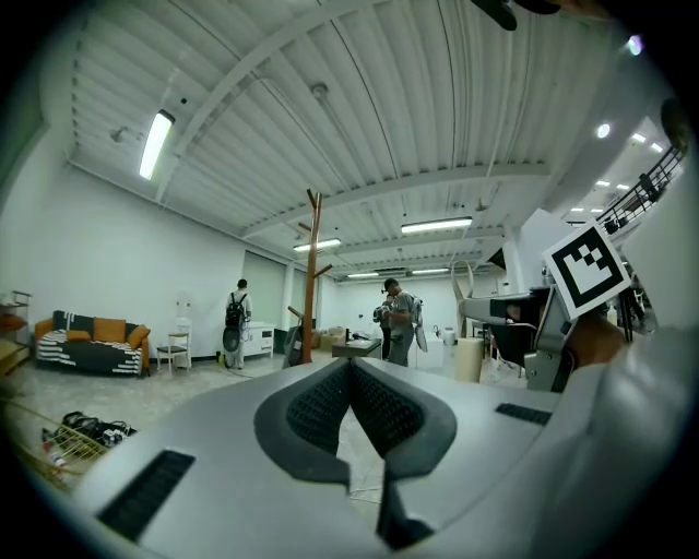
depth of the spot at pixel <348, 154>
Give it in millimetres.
I'd estimate 1958 millimetres.

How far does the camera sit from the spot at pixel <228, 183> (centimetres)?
Roughly 229.2 centimetres from the viewpoint.

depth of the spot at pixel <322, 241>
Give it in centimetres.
The camera is 387.0 centimetres from the spot at pixel <322, 241>.

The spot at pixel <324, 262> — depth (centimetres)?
Estimated at 642.9 centimetres.

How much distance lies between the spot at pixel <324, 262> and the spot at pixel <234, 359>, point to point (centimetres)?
My estimate is 448.3 centimetres.

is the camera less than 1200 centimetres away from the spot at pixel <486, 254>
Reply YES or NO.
YES.

